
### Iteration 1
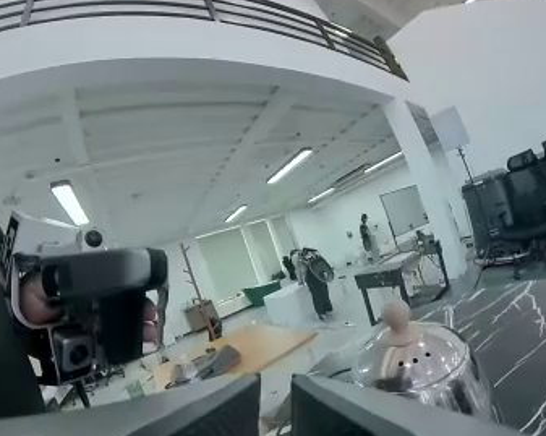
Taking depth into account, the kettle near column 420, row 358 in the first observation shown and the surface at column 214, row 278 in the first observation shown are 5.1m apart.

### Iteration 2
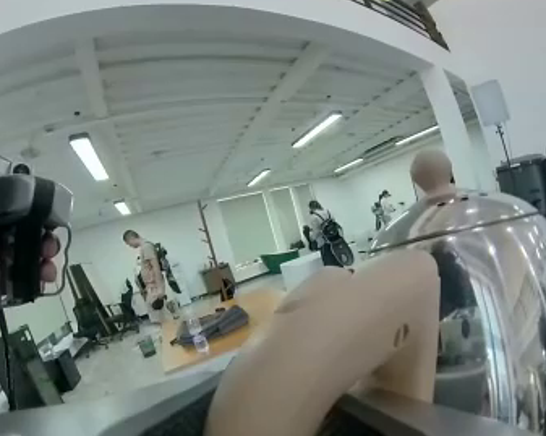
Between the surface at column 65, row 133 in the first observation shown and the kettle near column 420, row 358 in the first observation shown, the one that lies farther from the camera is the surface at column 65, row 133 in the first observation shown.
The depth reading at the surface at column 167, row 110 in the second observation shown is 2.5m.
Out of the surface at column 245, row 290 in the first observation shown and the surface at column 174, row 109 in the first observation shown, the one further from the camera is the surface at column 245, row 290 in the first observation shown.
